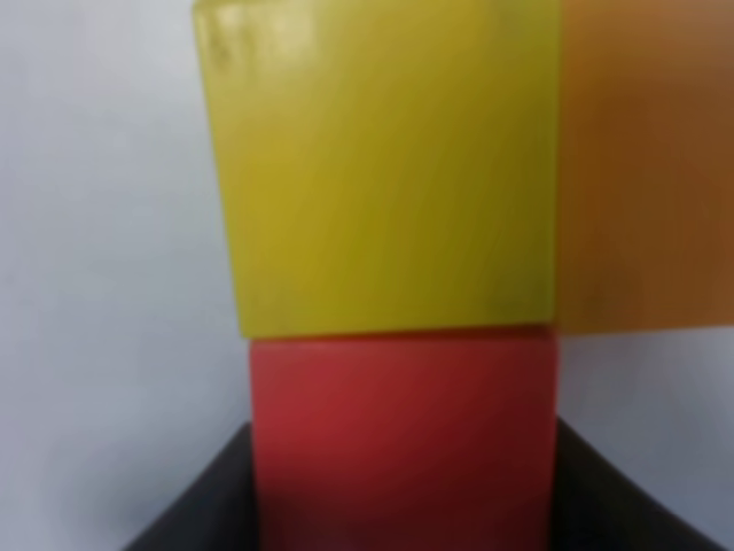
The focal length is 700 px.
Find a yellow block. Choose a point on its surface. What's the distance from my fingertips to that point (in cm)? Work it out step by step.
Where the fingertips would meet: at (383, 450), depth ≈ 12.0 cm
Yellow block: at (383, 129), depth ≈ 9.1 cm
Forward = object depth − fingertip depth = 9.1 − 12.0 = -2.9 cm
Right of the fingertips ≈ -0.1 cm
Down from the fingertips ≈ -4.9 cm
Total distance = √(forward² + right² + down²) = √((-2.9)² + (-0.1)² + (-4.9)²) = 5.7 cm
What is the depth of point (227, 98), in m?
0.090
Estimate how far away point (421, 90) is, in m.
0.090
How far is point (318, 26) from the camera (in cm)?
8.7
